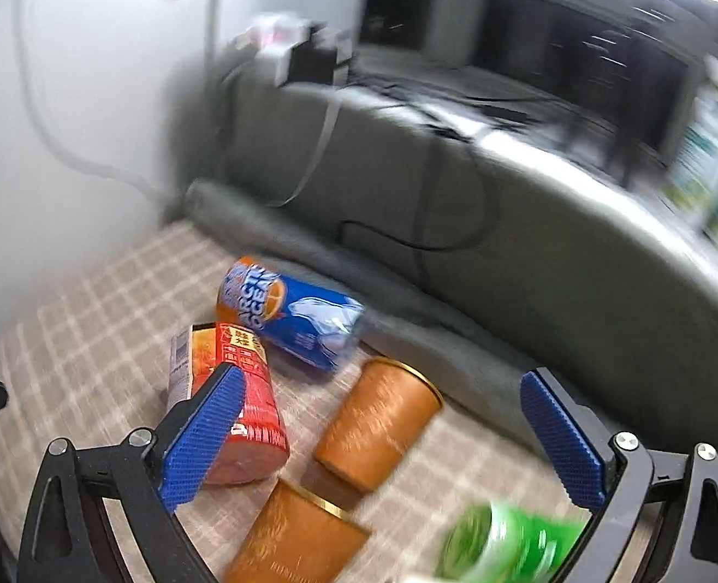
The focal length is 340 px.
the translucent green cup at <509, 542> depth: 5.4 inches
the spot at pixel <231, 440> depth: 6.3 inches
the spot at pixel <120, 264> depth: 13.5 inches
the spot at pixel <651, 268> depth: 6.2 inches
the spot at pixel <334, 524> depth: 5.8 inches
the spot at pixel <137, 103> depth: 12.3 inches
